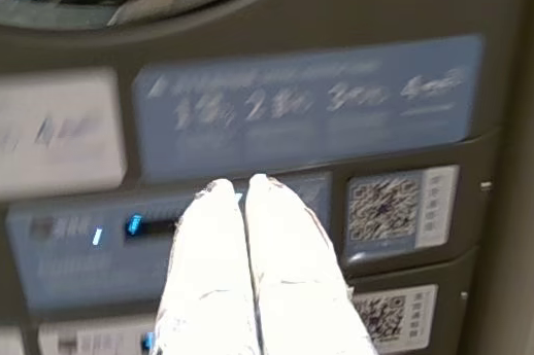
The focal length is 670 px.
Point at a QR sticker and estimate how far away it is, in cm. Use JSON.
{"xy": [384, 198], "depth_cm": 60.6}
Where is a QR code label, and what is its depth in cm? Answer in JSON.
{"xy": [397, 311], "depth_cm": 68.7}
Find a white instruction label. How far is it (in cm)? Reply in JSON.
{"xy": [3, 139], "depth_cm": 53.0}
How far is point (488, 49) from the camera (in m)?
0.549
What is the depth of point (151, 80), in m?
0.516
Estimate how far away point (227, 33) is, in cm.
50.4
